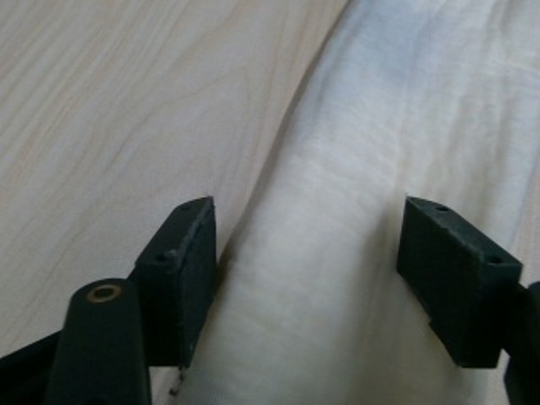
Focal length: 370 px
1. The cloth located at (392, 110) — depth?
131 millimeters
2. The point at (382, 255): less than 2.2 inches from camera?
no
